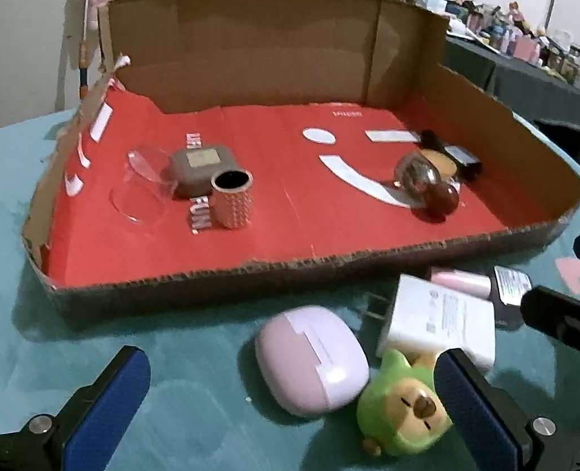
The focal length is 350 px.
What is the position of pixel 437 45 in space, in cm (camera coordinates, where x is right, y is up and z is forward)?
(17.2, 22.5, 33.7)

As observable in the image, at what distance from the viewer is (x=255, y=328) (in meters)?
0.172

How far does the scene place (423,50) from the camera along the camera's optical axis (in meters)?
0.359

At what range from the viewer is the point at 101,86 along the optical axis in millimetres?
245

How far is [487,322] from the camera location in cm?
15.6

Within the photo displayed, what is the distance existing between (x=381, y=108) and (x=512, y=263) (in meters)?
0.258

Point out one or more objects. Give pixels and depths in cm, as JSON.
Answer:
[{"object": "cardboard tray", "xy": [237, 280], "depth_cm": 15.2}]

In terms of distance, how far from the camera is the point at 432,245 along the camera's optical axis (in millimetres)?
167

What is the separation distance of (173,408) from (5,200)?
24.6 centimetres

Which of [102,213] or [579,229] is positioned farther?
[579,229]

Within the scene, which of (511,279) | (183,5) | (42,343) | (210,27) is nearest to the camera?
(42,343)

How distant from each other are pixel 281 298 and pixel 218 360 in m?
0.049

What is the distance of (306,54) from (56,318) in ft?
1.107

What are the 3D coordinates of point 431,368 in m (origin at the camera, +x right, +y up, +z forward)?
(0.060, -0.056, 0.131)

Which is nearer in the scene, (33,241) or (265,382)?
(33,241)

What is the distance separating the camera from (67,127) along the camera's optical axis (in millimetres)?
180

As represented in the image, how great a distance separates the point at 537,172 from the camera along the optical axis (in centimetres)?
24.1

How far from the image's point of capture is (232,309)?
178 millimetres
